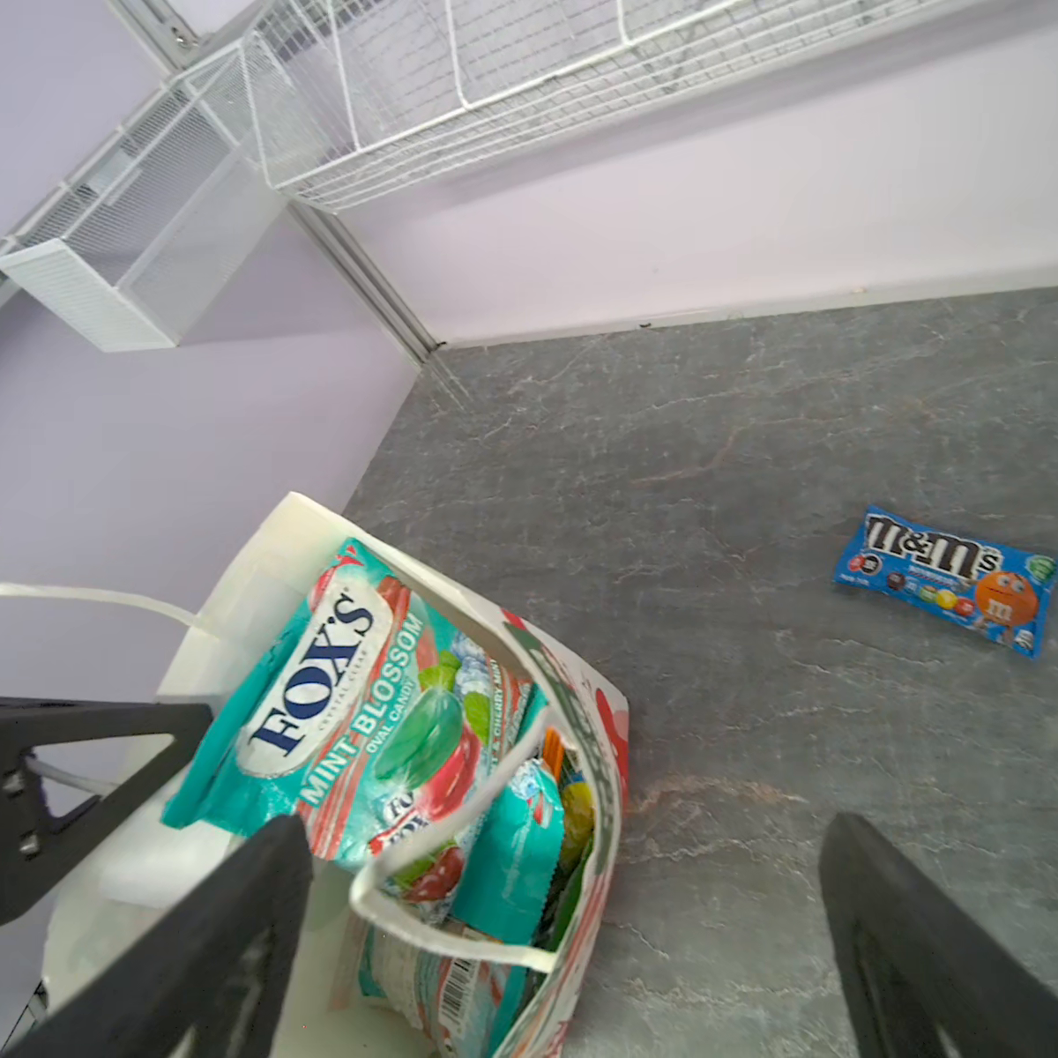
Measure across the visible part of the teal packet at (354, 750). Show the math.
Physical span ≈ 10.7 cm
Endpoints: (250, 673), (444, 817)
Span in the image = √((444 - 250)² + (817 - 673)²) = 242 px
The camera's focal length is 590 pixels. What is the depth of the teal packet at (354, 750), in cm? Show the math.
Distance = focal length · physical span / span in the image = 590 · 10.7 / 242 = 26.1 cm
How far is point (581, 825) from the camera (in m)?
0.272
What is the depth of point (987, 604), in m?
0.359
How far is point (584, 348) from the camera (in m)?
0.704
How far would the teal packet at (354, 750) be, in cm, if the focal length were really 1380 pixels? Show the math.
Distance = focal length · physical span / span in the image = 1380 · 10.7 / 242 = 61.0 cm
